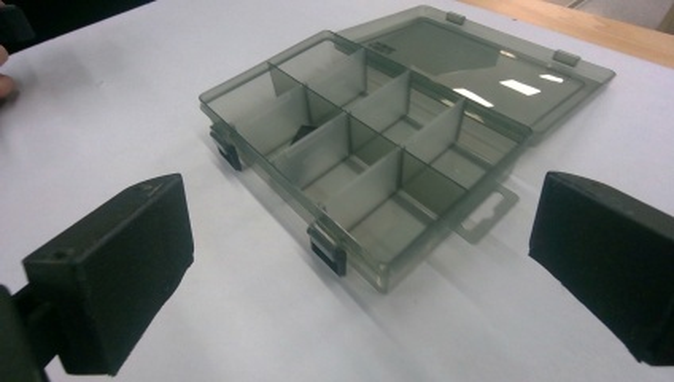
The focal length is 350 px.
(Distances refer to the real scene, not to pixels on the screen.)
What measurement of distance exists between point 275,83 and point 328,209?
0.147 metres

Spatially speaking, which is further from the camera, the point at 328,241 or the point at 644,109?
the point at 644,109

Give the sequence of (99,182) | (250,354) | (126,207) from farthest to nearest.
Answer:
(99,182), (250,354), (126,207)

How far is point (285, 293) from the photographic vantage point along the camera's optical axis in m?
0.200

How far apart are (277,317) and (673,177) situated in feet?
0.874

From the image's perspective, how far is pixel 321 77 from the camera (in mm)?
263

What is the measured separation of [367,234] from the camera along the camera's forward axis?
217 millimetres

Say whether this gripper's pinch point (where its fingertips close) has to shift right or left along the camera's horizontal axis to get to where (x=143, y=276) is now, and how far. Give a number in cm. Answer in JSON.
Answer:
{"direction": "left", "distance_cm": 4.8}

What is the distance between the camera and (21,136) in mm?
318

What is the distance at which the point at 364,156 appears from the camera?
24.7cm

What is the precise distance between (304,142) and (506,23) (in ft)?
0.922

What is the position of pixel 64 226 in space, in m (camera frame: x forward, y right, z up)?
(0.247, -0.196, -0.025)

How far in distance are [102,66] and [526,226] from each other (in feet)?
1.469

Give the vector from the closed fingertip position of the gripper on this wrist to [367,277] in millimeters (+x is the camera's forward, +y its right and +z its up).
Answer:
(80, 9, -39)

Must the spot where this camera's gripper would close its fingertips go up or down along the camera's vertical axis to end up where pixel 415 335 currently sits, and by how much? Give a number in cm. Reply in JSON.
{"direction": "down", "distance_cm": 6.6}

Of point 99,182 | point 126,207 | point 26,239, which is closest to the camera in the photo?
point 126,207

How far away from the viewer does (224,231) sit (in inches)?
9.08

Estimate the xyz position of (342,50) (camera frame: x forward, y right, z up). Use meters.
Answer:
(0.301, 0.006, 0.124)

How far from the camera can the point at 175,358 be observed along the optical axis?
0.599 ft

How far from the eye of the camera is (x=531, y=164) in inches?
9.47

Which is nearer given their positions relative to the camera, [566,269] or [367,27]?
[566,269]

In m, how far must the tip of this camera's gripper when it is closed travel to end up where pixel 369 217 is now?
0.114

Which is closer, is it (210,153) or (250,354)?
(250,354)

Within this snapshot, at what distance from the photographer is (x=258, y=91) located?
0.943ft

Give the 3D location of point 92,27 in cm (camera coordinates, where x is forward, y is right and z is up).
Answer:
(45.0, -31.9, 21.6)

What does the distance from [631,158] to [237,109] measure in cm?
29.1
